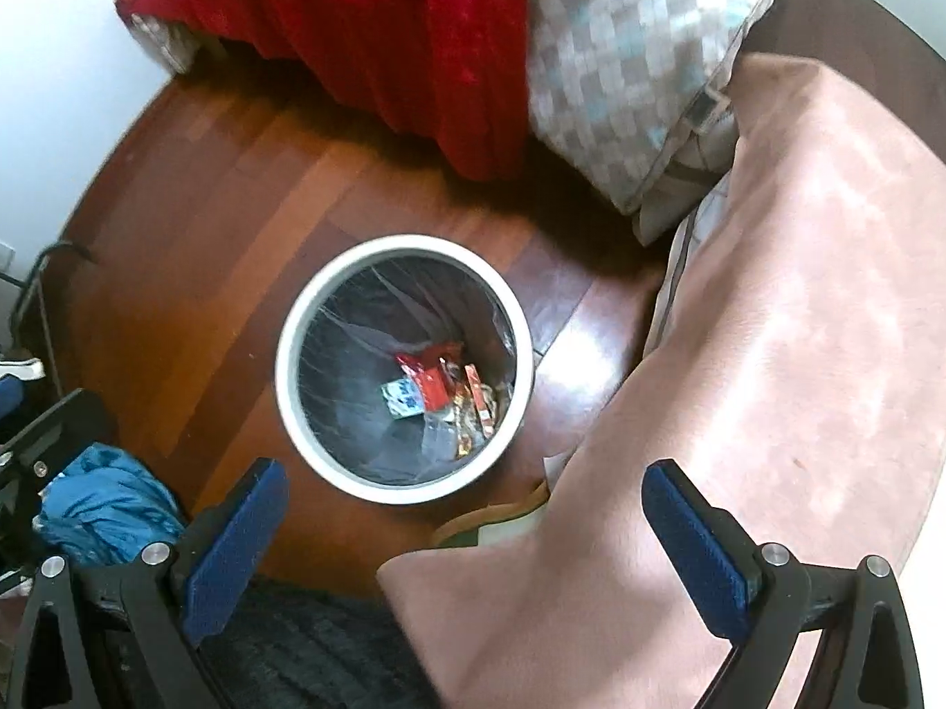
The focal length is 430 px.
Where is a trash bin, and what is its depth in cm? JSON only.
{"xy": [392, 296], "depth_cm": 48.4}
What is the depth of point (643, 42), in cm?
29.0
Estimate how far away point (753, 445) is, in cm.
16.4
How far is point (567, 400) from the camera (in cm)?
61.6
